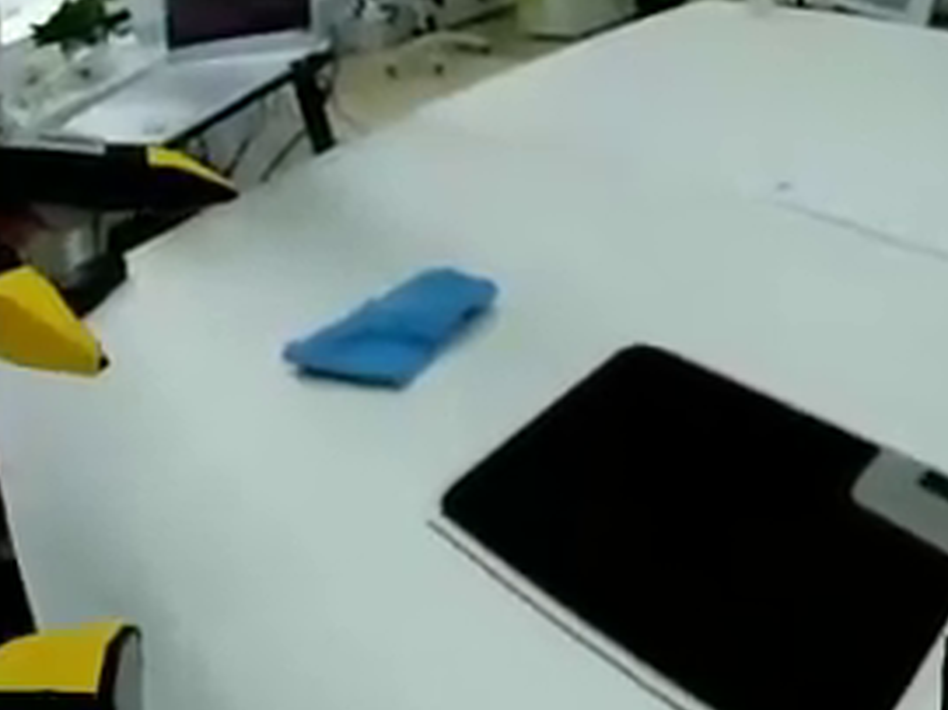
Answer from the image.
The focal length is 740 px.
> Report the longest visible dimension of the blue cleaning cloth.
4.9 inches
